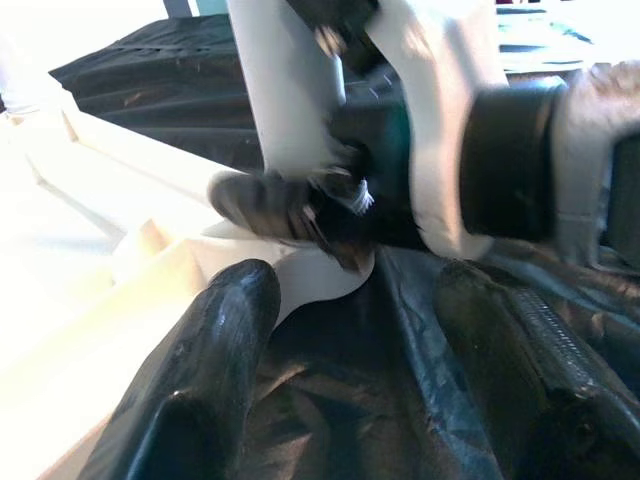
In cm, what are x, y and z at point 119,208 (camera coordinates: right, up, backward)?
(-11.5, 1.8, -22.3)

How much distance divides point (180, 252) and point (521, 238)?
10.6 cm

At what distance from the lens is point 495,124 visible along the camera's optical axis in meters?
0.09

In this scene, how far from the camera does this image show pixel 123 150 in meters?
0.25

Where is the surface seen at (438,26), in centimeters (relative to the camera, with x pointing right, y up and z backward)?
(2.3, 4.4, -8.2)

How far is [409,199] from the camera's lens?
0.351 feet

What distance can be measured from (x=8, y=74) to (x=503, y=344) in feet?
1.20

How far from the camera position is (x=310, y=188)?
0.363 ft

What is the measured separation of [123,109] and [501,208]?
1.255 feet

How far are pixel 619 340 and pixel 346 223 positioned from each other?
10.8 cm

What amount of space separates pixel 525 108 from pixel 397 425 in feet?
0.32

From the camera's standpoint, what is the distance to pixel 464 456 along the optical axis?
0.385 feet

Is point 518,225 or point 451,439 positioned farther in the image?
point 451,439

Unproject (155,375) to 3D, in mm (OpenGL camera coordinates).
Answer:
(-25, -20, -60)

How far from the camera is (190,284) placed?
0.479 ft

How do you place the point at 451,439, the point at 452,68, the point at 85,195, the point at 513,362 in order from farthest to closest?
the point at 85,195 > the point at 451,439 > the point at 452,68 > the point at 513,362

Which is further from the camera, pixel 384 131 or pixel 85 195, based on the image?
pixel 85 195

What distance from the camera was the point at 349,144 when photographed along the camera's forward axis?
0.375ft

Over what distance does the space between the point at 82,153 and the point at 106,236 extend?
3.82 inches

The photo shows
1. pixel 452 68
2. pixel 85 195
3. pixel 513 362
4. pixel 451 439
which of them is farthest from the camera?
pixel 85 195

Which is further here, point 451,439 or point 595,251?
point 451,439

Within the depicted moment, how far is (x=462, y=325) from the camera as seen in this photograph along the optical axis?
88 mm

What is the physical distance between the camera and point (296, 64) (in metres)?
0.12
